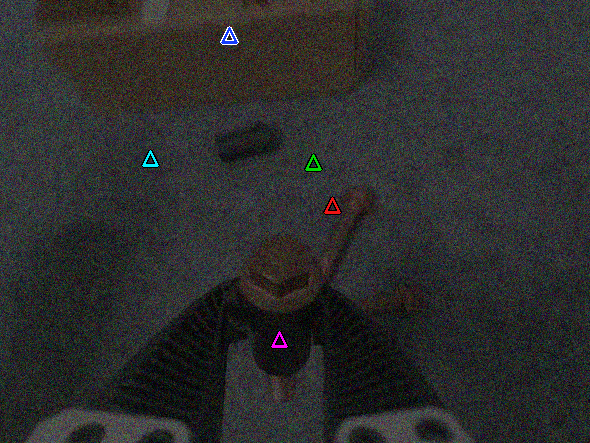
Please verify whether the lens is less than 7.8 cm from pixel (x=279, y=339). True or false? false
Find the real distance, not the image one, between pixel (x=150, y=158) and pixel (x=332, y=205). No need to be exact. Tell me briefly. My estimate is 12 cm.
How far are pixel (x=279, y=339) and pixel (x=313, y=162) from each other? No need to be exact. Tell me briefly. 16 cm or so.
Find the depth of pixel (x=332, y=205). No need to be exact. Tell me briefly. 25 cm, roughly.
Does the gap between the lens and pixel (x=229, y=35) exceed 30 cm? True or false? false
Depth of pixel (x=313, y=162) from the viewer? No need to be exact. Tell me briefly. Depth: 26 cm.
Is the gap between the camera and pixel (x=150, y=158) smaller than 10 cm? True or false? false
